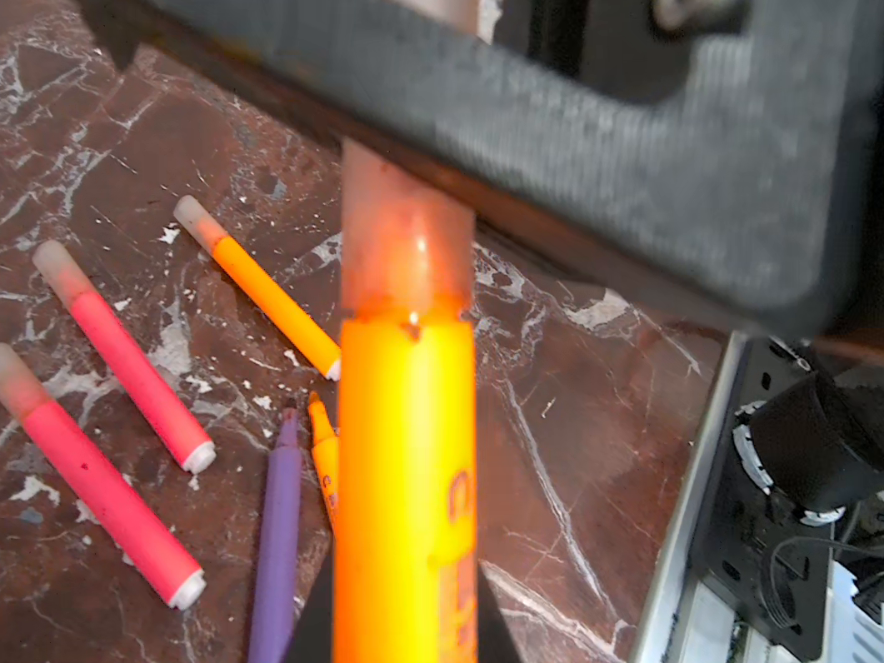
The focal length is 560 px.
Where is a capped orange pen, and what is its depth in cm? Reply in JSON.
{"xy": [275, 310], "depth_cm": 30.3}
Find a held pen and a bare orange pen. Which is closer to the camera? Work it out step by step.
Held pen: pixel (404, 491), depth ≈ 5.7 cm
Bare orange pen: pixel (322, 447), depth ≈ 26.4 cm
Compare the depths: 5.7 < 26.4
Answer: held pen
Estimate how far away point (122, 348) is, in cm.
26.2
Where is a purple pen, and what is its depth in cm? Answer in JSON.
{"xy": [279, 551], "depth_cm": 23.1}
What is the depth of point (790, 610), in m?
0.289
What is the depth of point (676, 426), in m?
0.355
